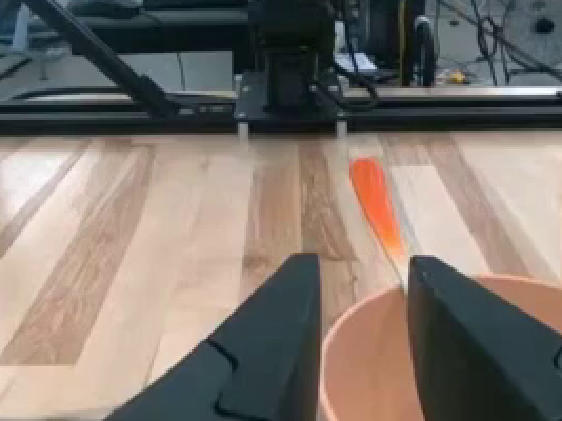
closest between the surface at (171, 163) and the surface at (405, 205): The surface at (405, 205)
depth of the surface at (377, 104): 78.9 centimeters
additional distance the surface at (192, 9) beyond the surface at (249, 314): 103.8 centimeters
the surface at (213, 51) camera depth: 112.2 centimeters
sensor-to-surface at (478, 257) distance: 49.3 centimeters
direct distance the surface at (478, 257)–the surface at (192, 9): 78.4 centimeters
